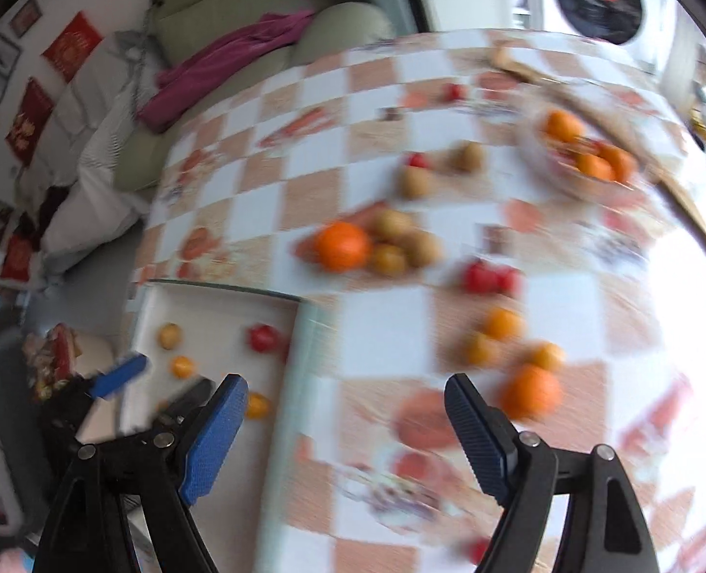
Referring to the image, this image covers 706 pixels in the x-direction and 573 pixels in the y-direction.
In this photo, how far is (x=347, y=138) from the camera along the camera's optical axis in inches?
10.88

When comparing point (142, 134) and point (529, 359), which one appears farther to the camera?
point (142, 134)

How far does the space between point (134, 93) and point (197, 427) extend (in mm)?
1394

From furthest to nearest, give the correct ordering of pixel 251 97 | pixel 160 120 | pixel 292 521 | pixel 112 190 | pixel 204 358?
pixel 112 190 > pixel 160 120 > pixel 251 97 > pixel 204 358 > pixel 292 521

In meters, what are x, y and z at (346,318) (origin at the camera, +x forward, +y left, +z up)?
(0.215, 0.005, -0.023)

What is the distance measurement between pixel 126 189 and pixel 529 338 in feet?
3.625

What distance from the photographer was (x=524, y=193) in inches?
7.89

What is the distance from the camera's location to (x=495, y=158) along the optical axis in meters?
0.218

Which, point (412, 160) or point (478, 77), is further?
point (478, 77)

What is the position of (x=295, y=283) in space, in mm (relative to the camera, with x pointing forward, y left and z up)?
(239, 46, 2)

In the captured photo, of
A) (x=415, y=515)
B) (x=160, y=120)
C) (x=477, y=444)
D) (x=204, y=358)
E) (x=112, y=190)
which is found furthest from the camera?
(x=112, y=190)

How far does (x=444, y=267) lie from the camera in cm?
20.4

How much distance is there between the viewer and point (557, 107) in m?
0.192

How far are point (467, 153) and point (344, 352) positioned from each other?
0.586 feet

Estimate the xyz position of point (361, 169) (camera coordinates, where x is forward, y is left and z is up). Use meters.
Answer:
(0.257, -0.008, 0.106)

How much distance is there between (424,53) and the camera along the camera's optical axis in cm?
28.6

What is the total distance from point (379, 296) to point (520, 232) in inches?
4.58

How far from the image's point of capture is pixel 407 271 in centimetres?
21.2

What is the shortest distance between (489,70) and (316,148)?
22.8 cm

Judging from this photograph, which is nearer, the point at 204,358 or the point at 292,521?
the point at 292,521

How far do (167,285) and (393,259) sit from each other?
222 millimetres

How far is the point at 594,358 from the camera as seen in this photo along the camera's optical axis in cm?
14.8

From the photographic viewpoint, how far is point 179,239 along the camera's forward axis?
318mm
